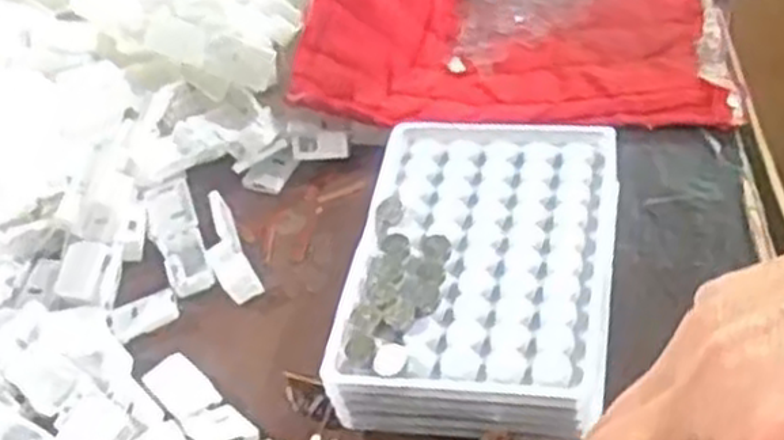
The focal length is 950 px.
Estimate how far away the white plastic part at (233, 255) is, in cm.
40.7
